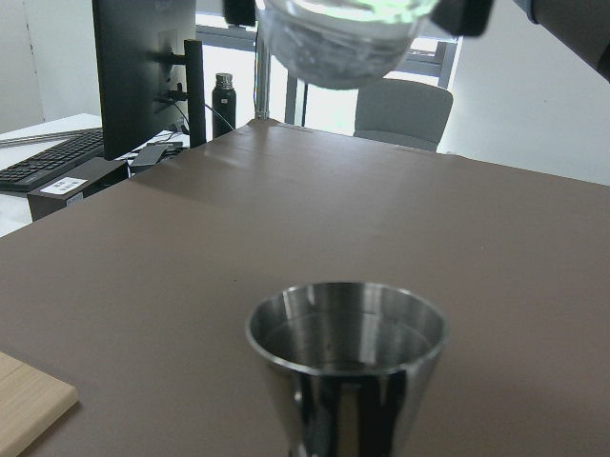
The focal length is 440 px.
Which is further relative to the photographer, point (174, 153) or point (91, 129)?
point (91, 129)

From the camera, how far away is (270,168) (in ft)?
3.210

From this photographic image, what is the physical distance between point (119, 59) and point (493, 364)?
2.582ft

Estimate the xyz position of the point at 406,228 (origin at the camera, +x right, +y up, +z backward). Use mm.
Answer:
(178, 5, -782)

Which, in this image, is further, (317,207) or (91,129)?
(91,129)

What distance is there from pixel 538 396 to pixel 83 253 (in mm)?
594

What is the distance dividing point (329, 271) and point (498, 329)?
0.232 metres

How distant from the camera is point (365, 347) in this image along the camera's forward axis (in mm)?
159

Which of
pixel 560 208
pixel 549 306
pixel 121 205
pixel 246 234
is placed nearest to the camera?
pixel 549 306

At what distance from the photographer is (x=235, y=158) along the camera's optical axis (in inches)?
40.20

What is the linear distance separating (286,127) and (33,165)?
66.1cm

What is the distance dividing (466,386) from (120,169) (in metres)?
0.866

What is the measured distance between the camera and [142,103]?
931mm

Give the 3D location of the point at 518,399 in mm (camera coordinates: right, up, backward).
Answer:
(220, -174, -456)

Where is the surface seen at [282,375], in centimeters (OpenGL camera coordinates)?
(-0.6, -3.5, -10.8)

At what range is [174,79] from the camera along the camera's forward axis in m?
1.085

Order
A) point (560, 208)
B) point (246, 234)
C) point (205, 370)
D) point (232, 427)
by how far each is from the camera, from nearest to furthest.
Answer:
point (232, 427)
point (205, 370)
point (246, 234)
point (560, 208)

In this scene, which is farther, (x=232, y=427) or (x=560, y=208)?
(x=560, y=208)

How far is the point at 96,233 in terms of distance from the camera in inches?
26.40

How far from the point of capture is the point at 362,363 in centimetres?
15.9

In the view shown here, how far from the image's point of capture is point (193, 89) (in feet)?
3.390

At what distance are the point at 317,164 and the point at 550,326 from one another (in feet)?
2.025

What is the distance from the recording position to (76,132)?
53.61 inches
